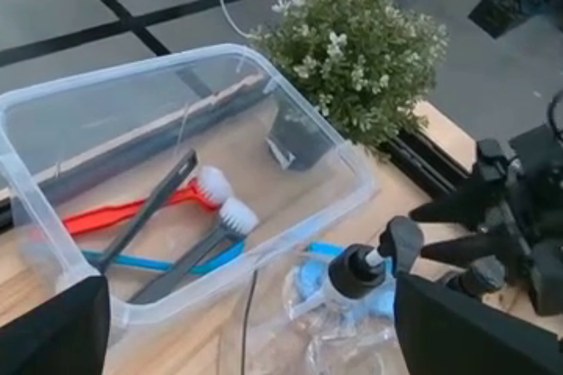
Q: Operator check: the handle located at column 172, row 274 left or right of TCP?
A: Left for the handle located at column 172, row 274.
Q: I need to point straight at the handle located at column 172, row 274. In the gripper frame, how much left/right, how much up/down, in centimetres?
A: It's 4.5 centimetres to the left and 14.8 centimetres down in the gripper's frame.
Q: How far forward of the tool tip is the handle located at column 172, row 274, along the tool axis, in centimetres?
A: Roughly 31.0 centimetres ahead of the tips.
